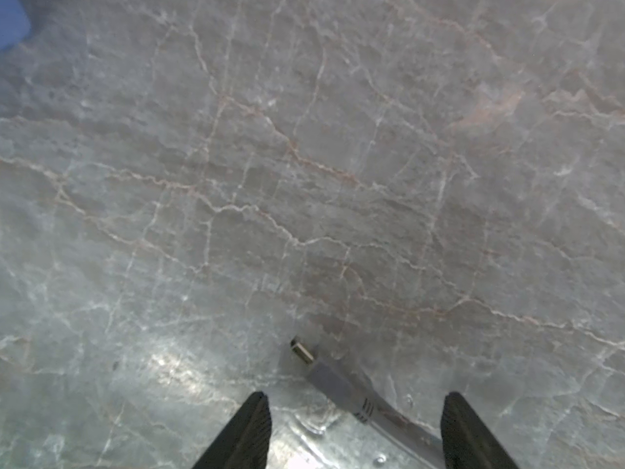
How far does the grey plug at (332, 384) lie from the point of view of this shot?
108 millimetres

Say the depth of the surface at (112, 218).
105 millimetres

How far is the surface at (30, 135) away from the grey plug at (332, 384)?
114 millimetres

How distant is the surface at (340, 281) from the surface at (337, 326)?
14 millimetres

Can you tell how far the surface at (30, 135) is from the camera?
104 millimetres

